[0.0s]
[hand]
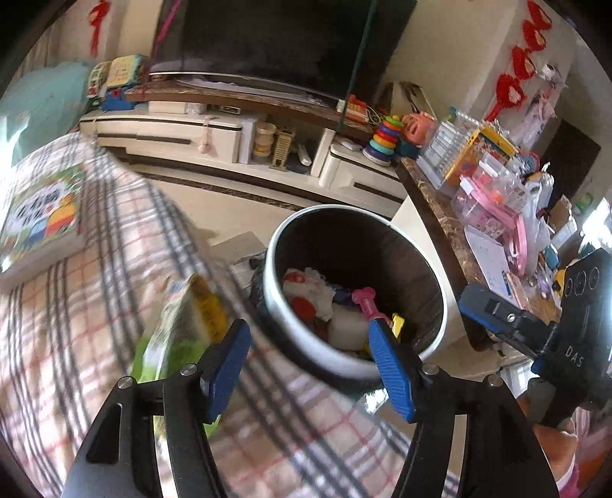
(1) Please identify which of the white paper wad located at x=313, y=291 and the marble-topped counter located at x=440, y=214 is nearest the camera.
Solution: The white paper wad, by the look of it.
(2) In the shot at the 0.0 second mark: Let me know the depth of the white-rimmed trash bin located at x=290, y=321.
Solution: 16.7 cm, roughly.
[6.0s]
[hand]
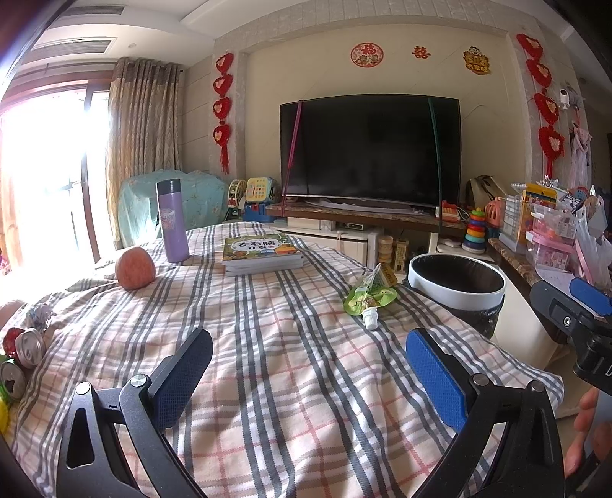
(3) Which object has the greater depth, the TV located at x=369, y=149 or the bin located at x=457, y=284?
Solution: The TV is deeper.
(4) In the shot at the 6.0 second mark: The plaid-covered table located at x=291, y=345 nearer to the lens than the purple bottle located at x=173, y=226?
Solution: Yes
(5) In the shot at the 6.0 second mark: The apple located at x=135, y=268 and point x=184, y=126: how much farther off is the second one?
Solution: Point x=184, y=126 is 174.9 cm farther back.
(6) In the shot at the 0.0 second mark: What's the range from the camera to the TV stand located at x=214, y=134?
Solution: Estimated at 87.7 cm.
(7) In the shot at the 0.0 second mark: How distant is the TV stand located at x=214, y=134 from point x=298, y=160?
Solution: Estimated: 44.8 cm.
